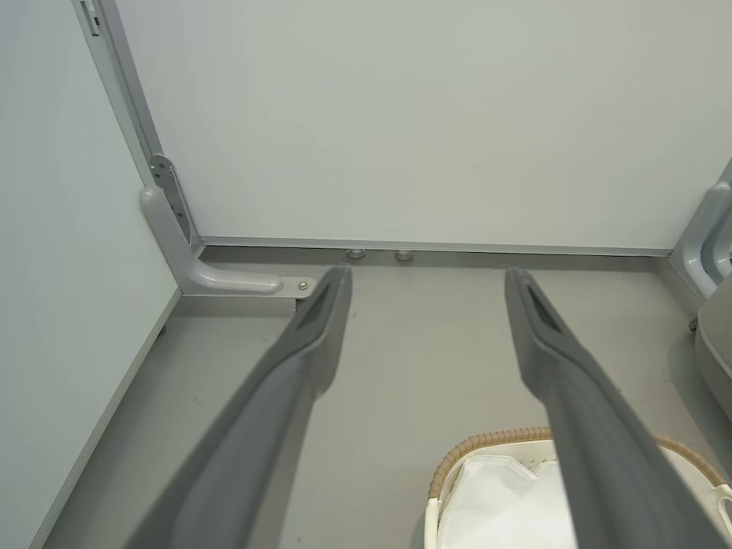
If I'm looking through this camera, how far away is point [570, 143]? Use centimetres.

57.8 centimetres.

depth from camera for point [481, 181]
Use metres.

I'd estimate 0.634 metres.

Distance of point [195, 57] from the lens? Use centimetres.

Estimated at 53.4 centimetres.

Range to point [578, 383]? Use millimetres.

65 millimetres or so.

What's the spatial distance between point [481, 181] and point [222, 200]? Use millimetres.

approx 446 millimetres

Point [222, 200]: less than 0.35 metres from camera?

No

